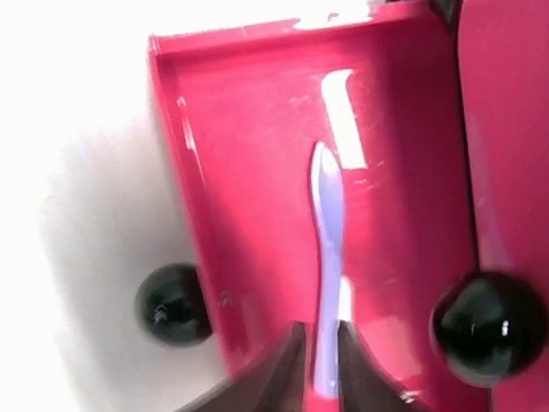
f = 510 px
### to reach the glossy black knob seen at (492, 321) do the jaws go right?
yes

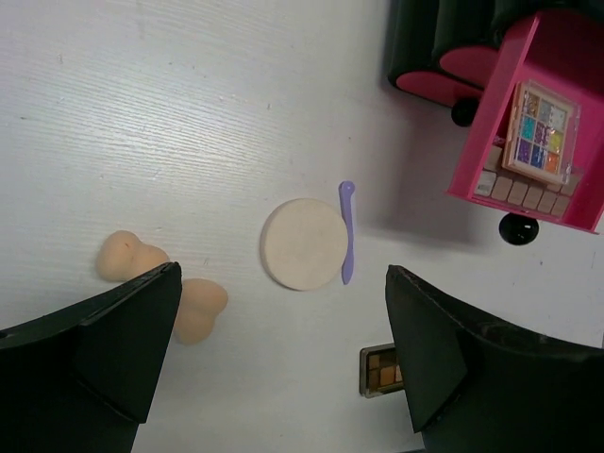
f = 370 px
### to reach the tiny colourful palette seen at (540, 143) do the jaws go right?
yes

